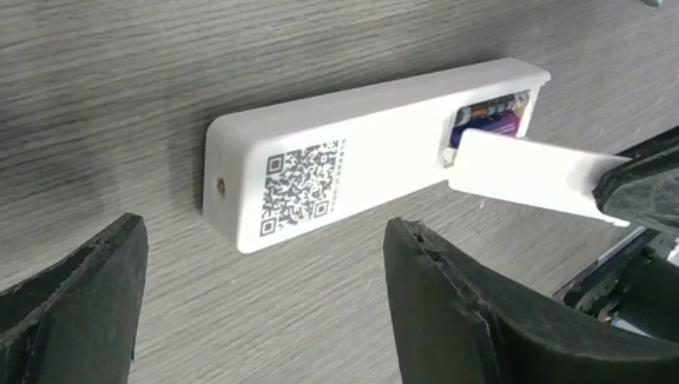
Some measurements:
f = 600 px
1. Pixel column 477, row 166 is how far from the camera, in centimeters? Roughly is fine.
20 cm
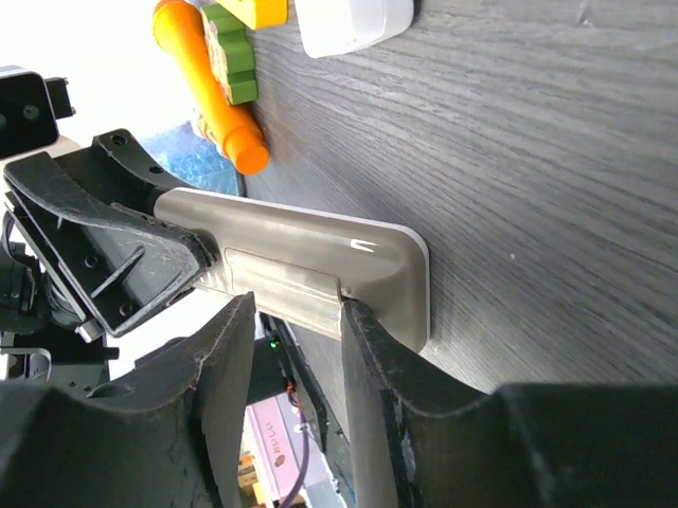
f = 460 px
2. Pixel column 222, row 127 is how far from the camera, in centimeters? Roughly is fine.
32 cm
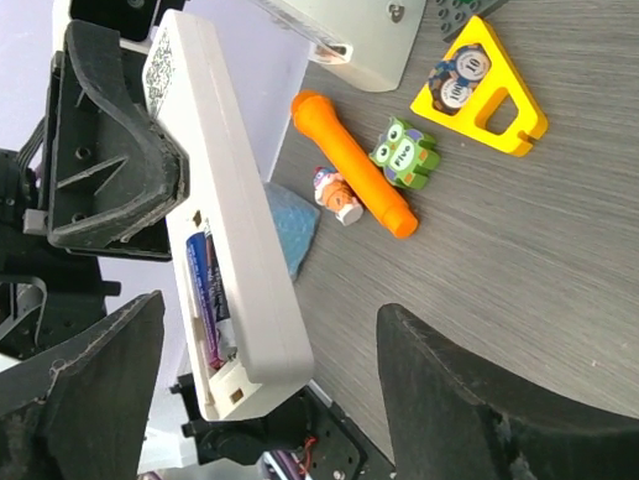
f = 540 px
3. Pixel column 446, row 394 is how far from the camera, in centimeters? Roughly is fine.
9 cm
